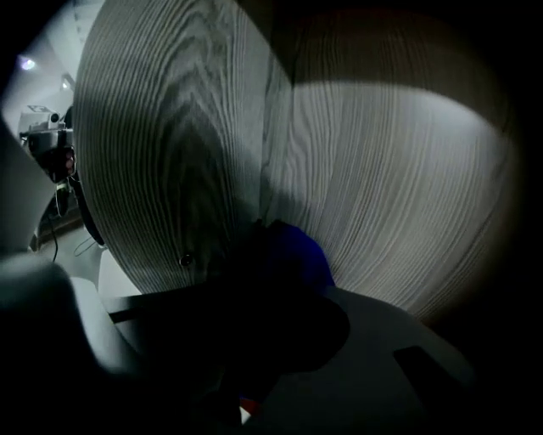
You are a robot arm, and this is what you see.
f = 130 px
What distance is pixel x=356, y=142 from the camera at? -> approx. 72 mm
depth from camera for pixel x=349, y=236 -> approx. 98 mm
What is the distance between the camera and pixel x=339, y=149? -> approx. 81 mm
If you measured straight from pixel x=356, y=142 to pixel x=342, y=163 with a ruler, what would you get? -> approx. 18 mm
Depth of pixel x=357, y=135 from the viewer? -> approx. 70 mm
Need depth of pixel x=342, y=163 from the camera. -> approx. 83 mm
